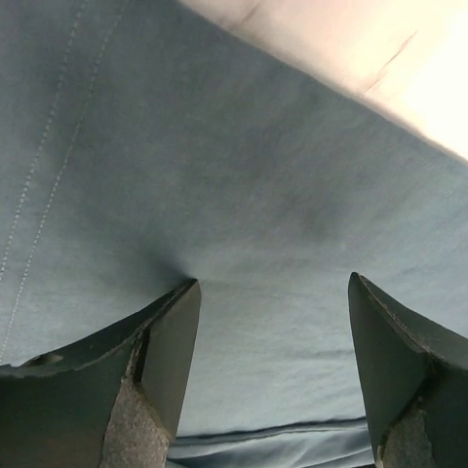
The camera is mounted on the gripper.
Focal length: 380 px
> Does the end effector need a leftward or rightward shift to align with the blue-grey cloth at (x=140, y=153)?
Left.
